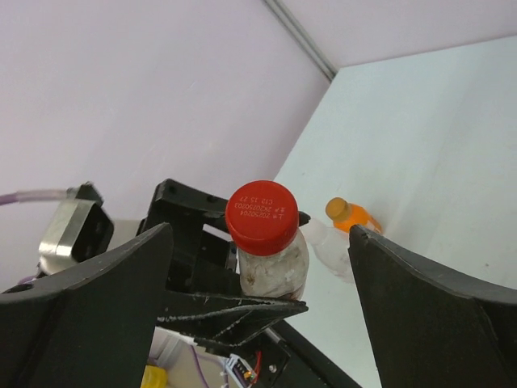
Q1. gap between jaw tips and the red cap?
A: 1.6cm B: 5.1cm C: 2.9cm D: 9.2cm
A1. A

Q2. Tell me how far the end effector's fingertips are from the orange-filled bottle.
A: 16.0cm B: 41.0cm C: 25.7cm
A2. B

